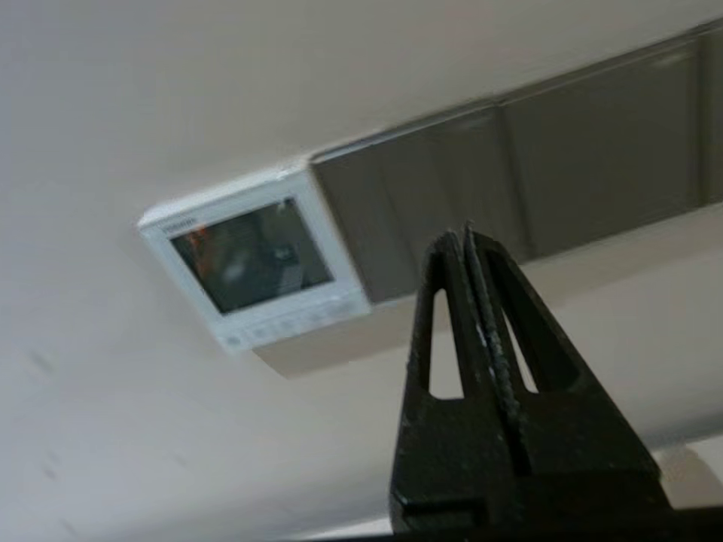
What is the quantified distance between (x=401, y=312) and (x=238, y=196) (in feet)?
0.37

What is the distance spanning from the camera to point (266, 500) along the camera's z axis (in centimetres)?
37.5

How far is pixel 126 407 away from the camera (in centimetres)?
32.2

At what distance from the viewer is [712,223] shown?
24.2cm

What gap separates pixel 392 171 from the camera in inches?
8.80

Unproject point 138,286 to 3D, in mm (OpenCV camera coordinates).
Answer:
(-120, 8, 271)

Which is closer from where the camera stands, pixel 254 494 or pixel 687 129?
pixel 687 129

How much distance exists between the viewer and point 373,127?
0.22 m

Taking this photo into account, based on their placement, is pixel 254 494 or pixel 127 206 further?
pixel 254 494

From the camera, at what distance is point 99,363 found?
30.1 cm

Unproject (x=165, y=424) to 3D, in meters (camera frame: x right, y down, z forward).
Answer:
(-0.129, 0.102, 0.330)

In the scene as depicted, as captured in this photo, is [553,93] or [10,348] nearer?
[553,93]

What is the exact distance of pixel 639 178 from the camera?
220mm

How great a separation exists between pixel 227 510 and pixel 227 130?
0.981ft

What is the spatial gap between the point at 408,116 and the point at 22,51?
0.16m

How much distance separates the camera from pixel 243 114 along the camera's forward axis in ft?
0.71

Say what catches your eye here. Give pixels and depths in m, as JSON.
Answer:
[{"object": "buttons", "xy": [288, 325], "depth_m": 0.263}, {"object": "panel", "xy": [254, 257], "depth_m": 0.242}]

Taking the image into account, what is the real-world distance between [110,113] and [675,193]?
26.3cm
